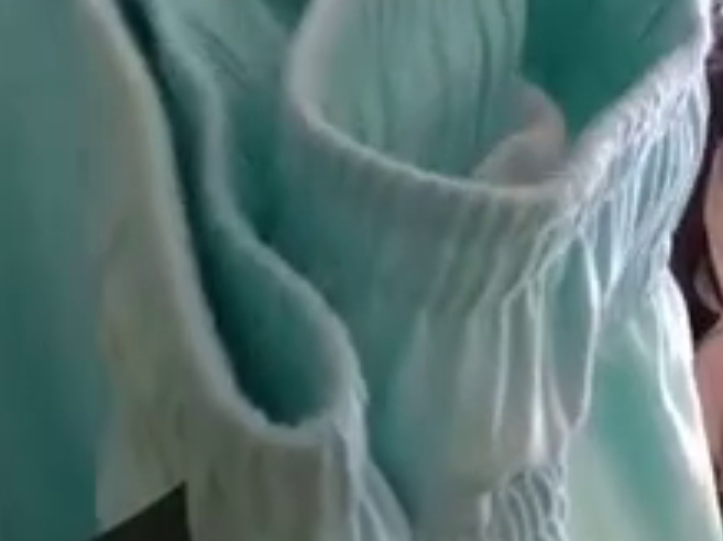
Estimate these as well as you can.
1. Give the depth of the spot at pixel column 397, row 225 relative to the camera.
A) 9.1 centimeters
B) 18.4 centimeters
A) 9.1 centimeters
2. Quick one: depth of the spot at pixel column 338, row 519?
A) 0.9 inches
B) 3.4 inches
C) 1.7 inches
B) 3.4 inches
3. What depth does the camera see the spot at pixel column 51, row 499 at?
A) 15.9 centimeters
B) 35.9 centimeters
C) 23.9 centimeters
A) 15.9 centimeters
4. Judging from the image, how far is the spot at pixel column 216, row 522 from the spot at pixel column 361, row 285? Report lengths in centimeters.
2.4 centimeters.
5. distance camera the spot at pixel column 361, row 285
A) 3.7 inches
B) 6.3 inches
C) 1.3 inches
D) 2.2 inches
A) 3.7 inches
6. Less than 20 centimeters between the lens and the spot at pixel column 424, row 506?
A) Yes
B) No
A) Yes
